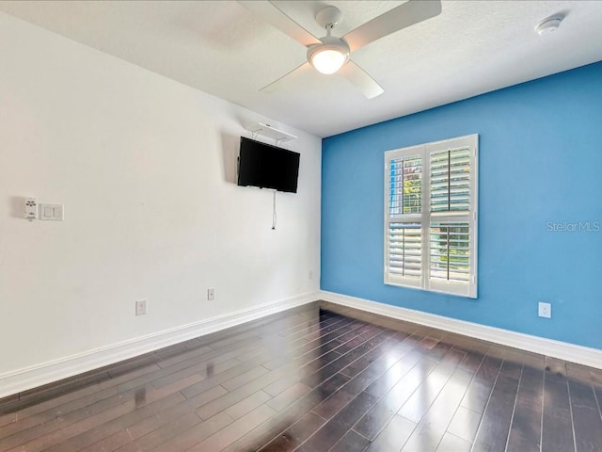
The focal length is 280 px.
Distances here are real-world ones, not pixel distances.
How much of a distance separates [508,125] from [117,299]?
13.0 feet

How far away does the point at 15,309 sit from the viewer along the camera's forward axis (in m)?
1.92

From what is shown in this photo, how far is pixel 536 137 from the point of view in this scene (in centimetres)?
263

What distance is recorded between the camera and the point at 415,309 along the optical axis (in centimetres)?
338

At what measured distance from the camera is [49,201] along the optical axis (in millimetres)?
2059

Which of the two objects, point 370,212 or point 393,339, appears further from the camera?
point 370,212

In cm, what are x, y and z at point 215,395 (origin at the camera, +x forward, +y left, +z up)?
(190, 57, -114)

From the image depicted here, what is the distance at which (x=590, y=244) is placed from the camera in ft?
7.78

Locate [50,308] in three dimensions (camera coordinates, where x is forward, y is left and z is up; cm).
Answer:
(205, 182, -60)

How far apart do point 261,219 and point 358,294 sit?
1710 millimetres

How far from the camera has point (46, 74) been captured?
6.71ft

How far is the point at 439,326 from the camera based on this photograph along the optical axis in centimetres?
317

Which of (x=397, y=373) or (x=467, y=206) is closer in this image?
(x=397, y=373)

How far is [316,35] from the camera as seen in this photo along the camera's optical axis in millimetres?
2061

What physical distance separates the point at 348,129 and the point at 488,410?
339cm

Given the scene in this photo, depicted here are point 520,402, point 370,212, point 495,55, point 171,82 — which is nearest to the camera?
point 520,402

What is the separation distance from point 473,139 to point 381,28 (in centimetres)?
191

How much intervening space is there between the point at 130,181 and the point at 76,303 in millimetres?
1049

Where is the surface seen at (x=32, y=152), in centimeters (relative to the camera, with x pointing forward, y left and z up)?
(199, 189, 52)

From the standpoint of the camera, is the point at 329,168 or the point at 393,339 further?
the point at 329,168

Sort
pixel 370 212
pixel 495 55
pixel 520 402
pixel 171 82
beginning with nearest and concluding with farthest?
pixel 520 402
pixel 495 55
pixel 171 82
pixel 370 212

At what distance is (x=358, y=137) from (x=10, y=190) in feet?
11.8

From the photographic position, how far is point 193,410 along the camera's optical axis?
1.75 meters
